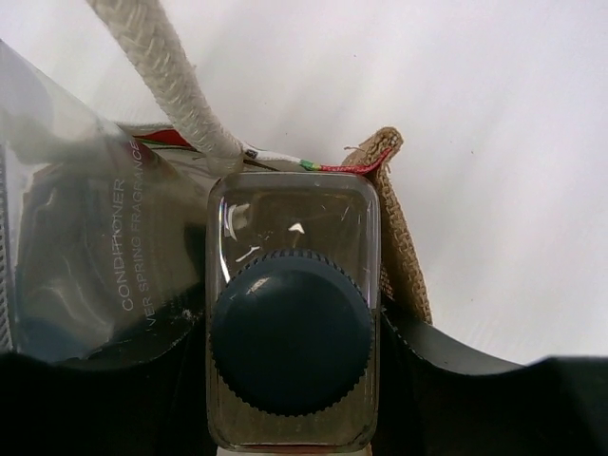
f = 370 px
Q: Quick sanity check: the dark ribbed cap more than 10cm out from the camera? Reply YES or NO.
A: NO
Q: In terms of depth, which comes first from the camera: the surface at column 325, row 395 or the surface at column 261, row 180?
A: surface at column 325, row 395
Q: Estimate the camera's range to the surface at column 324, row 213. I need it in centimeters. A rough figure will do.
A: 10
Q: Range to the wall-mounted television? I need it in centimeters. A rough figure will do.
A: not in this picture
